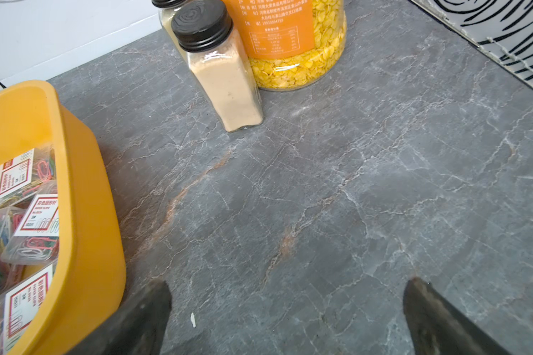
[request] In the unaltered camera image, is the jar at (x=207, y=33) to the left or right of the gripper?
[reply] Left
[request] Which direction, left or right, do you sweep the jar to get it closer to the gripper, as the camera sees it?
[reply] Right
